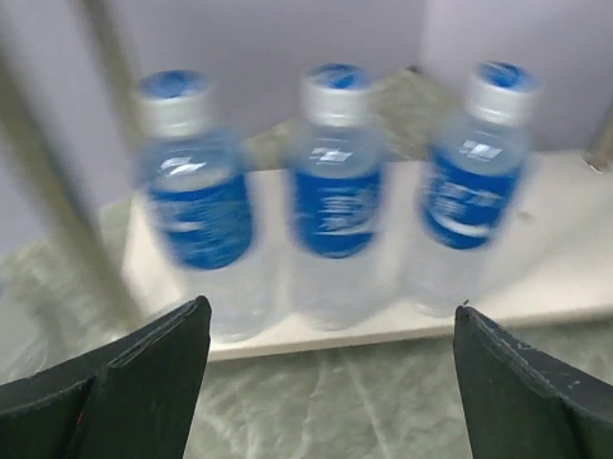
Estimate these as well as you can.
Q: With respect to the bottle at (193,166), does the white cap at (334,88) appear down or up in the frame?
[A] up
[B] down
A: [A] up
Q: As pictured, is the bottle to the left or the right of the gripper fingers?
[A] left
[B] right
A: [A] left
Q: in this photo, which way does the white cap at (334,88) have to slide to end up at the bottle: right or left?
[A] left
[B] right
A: [A] left
